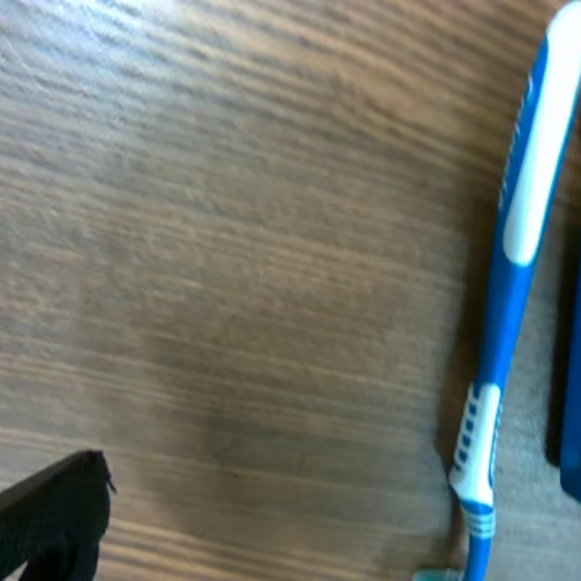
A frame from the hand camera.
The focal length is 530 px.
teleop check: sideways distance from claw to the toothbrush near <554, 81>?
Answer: right: 3.6 cm
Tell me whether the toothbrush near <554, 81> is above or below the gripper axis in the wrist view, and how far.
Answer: up: 6.5 cm
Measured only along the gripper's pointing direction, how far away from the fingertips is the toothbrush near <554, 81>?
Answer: around 3.2 cm
